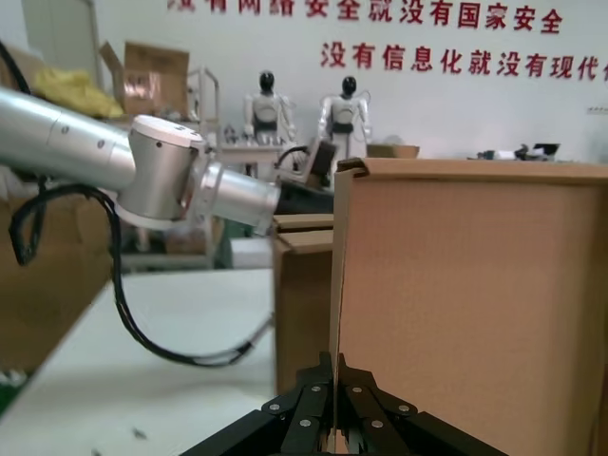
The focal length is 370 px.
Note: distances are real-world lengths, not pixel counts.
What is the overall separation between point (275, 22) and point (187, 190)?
13.384ft

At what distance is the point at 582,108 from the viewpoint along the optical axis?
452.7 centimetres

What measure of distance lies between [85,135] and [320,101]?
13.182 ft

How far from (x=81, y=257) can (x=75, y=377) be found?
1054mm

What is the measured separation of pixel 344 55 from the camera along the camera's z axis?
4081 millimetres

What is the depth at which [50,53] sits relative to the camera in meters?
3.173

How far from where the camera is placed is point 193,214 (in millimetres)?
453

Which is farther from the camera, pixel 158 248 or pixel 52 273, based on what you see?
pixel 158 248

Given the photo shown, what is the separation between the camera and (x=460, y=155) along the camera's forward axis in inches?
177.34

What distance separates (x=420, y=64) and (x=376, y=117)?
76.5 centimetres

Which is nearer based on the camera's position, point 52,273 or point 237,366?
point 237,366

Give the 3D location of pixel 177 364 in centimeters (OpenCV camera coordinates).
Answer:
(-18.7, 19.4, 53.7)

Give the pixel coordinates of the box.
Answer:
[466,304]

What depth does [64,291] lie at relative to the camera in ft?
4.751

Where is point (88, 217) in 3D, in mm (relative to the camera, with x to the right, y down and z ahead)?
(-840, -51, 1429)

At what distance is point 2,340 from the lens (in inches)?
59.90

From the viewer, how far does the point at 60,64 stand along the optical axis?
328.4cm

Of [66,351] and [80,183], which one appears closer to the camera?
[80,183]
